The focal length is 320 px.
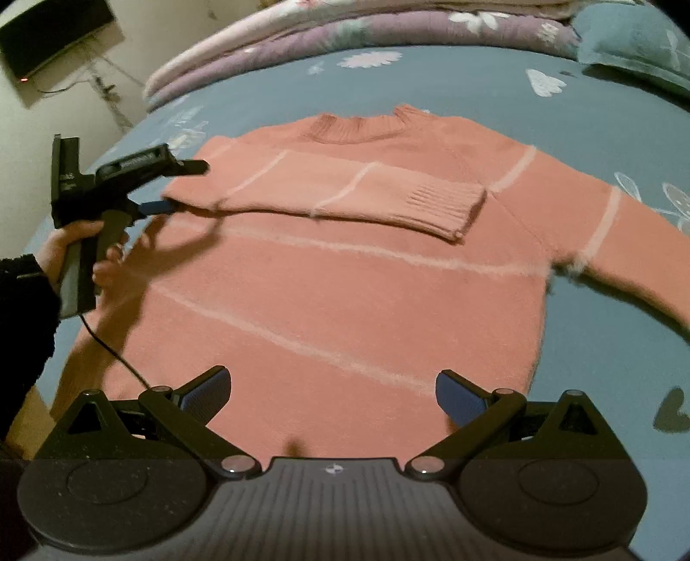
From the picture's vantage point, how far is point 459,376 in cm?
11.8

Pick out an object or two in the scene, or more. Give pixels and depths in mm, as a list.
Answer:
- blue floral bedsheet (474, 82): 392 mm

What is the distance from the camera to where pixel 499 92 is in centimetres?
35.8

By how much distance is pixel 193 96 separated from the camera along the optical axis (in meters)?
0.88

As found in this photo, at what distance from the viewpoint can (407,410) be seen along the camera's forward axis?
0.17m

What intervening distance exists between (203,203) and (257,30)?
0.80 m

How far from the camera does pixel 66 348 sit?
1.033ft

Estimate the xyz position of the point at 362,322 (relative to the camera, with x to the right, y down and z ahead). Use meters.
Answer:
(0.019, 0.016, 0.211)

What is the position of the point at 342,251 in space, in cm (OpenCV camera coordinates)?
(0.7, -3.6, 24.9)

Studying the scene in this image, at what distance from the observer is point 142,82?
139.7 cm

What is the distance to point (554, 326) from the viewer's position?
0.17 metres

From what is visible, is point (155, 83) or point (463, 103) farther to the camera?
point (155, 83)

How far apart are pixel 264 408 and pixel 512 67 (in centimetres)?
65.4

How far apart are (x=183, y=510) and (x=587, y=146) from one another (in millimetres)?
438

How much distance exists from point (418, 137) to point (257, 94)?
1.627 feet

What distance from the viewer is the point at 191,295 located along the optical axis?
0.28 meters

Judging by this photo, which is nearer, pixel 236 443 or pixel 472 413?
pixel 472 413

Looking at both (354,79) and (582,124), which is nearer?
(582,124)
